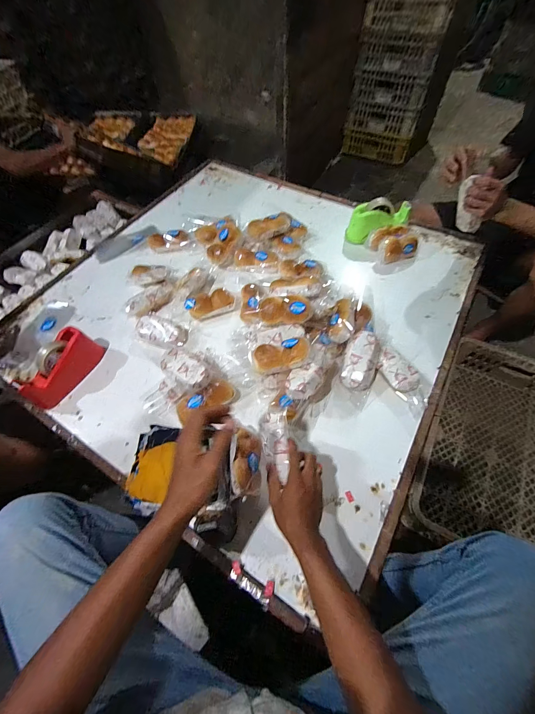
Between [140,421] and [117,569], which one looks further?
[140,421]

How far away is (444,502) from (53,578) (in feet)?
2.94

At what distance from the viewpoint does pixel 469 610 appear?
0.37 m

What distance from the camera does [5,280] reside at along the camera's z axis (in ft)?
3.73

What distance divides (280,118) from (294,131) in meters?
0.13

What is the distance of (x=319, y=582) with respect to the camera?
0.39 m

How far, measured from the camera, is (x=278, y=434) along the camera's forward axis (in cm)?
52.3

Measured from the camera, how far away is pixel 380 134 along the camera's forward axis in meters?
1.69

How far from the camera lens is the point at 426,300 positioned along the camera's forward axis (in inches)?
33.52

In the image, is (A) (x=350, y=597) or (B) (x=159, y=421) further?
(B) (x=159, y=421)

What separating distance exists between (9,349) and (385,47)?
212.2 cm

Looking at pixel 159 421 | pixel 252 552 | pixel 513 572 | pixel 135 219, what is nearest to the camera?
pixel 513 572

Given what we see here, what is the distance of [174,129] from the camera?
181.1 centimetres

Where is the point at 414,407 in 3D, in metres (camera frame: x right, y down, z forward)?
(0.338, 0.115, 0.674)

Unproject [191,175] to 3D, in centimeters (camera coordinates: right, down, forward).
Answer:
(-33.0, -78.9, 127.7)

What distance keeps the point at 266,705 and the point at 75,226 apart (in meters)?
1.56

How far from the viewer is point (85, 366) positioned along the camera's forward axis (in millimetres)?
792

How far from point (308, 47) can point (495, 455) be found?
63.43 inches

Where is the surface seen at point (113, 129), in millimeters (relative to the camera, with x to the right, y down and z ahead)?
(-967, -1422, 1837)

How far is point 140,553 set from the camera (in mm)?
330

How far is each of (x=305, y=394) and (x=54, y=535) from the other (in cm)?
47.7

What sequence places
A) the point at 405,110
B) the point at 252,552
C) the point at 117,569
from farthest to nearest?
the point at 405,110, the point at 252,552, the point at 117,569

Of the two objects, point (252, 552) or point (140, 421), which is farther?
point (140, 421)
